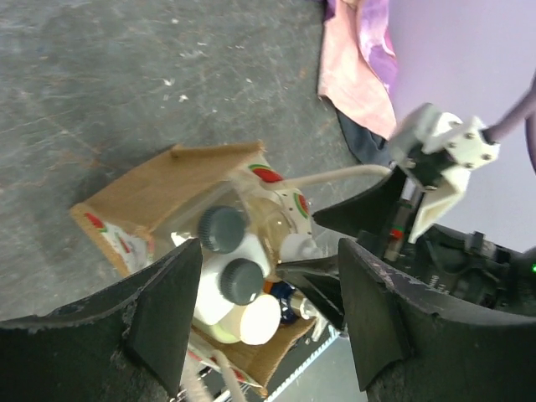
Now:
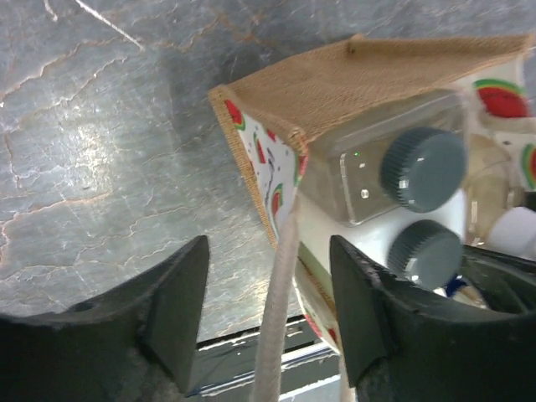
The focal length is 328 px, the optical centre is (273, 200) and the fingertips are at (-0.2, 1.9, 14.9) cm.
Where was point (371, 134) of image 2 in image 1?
[187, 217]
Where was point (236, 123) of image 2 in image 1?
[99, 228]
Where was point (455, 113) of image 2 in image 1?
[231, 194]
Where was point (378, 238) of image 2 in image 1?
[213, 276]
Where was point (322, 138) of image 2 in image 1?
[159, 227]
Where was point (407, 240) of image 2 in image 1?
[226, 274]
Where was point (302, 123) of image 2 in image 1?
[144, 221]
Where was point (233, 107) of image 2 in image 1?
[93, 217]
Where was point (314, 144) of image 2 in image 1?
[155, 232]
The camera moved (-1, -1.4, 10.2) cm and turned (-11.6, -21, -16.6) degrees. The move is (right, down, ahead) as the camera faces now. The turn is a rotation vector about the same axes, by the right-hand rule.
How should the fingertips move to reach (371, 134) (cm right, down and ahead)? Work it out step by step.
Match in image 1: (187, 217)
Lens distortion: small
With the camera's turn undone = (187, 217) rotated by (11.6, 21, 16.6) degrees = (316, 143)
Disparity in x = 316 - 371 = -55 px
Pixels from centre = 316 - 273 = 43 px
Depth = (focal length * move right - pixels from centre * move ahead) / disparity = (328 * (-1) - 43 * 10.2) / (-55) = (-328 - 438.6) / (-55) = -766.6 / (-55) = 13.9 cm
Right of the camera = (x - centre x) * depth / focal length = (371 - 273) * 13.9 / 328 = 4.2 cm
Down from the camera = (y - centre y) * depth / focal length = (134 - 200) * 13.9 / 328 = -2.8 cm
From the fingertips = (right, down, depth) - fingertips = (4.2, -2.8, 13.9) - (-0.2, 1.9, 14.9) = (4.4, -4.7, -1.0) cm
If I closed now, would that point be between the fingertips? no
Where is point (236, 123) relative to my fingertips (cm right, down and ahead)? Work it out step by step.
Match in image 1: (99, 228)
Lens distortion: small
With the camera's turn undone = (99, 228) rotated by (11.6, 21, 16.6) degrees = (239, 132)
Disparity in y = 132 - 123 = 9 px, too small to triangulate
Estimated depth ~ 27.0 cm
Right of the camera = (x - centre x) * depth / focal length = (236 - 273) * 27.0 / 328 = -3.0 cm
Down from the camera = (y - centre y) * depth / focal length = (123 - 200) * 27.0 / 328 = -6.3 cm
From the fingertips = (right, down, depth) - fingertips = (-3.0, -6.3, 27.0) - (-0.2, 1.9, 14.9) = (-2.8, -8.2, 12.1) cm
If I closed now, would that point be between the fingertips? no
